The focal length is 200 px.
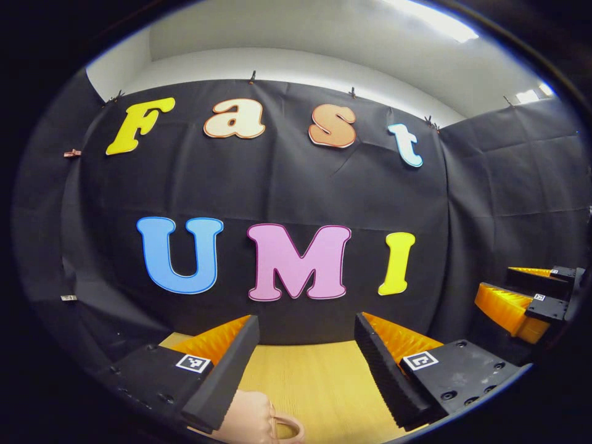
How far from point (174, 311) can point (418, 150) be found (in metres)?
1.178

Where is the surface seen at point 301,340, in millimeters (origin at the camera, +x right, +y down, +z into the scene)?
(13, 473, 582)

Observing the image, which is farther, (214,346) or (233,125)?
(233,125)

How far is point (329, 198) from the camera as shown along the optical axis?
59.5cm

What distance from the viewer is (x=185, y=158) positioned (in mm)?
517

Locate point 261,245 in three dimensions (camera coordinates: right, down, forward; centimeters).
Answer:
(-9.9, 7.7, 55.7)

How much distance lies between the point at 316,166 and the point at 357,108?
1.171 feet

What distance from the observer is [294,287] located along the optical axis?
0.566m

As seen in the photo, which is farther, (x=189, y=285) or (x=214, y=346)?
(x=189, y=285)

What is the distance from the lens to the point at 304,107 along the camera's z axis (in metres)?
0.589

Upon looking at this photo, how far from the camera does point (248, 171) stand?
55.2 cm

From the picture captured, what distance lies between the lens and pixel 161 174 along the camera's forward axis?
50.2 cm

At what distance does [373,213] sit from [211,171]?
52.7cm

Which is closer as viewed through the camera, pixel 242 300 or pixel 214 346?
pixel 214 346

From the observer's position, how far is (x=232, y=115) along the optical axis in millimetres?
547

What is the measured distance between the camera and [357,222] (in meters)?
0.598

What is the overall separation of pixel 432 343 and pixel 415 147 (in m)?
0.852

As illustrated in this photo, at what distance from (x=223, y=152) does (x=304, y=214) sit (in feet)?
1.084

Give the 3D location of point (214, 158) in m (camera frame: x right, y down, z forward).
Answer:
(-0.250, -0.220, 0.535)

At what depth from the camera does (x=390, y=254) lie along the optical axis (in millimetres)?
611

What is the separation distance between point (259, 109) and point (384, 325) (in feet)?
2.325
